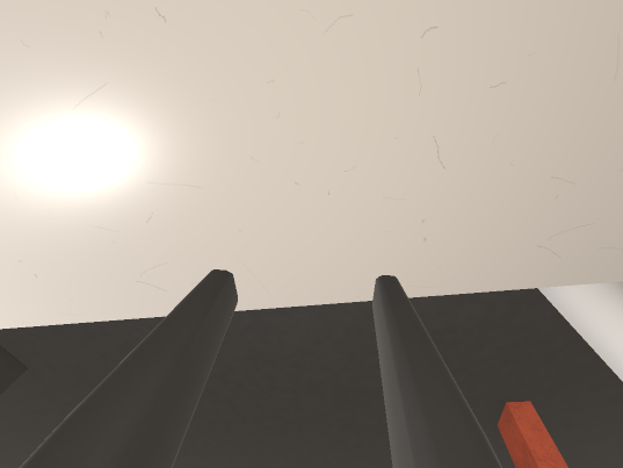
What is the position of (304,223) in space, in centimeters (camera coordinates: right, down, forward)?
(-0.3, -0.5, 14.1)

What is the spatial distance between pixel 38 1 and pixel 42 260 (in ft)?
0.43

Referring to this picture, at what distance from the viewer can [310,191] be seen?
0.13 metres

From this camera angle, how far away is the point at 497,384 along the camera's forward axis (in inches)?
52.19

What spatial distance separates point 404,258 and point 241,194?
0.303 feet

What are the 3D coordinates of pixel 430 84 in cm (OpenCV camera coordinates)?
(4.7, -5.9, 10.4)

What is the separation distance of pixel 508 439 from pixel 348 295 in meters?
2.00

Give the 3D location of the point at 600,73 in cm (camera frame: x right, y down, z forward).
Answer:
(11.0, -6.1, 9.5)

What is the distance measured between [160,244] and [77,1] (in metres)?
0.10

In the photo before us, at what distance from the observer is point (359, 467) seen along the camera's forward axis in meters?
1.97

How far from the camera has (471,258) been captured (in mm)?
142

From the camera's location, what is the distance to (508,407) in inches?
53.98

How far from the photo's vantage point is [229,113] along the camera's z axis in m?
0.12

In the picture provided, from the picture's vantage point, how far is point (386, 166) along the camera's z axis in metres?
0.12

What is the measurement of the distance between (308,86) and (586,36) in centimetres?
10.3

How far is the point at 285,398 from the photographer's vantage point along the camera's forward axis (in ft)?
5.06

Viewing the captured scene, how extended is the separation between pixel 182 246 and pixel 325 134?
0.327ft

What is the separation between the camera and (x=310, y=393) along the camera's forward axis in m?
1.49
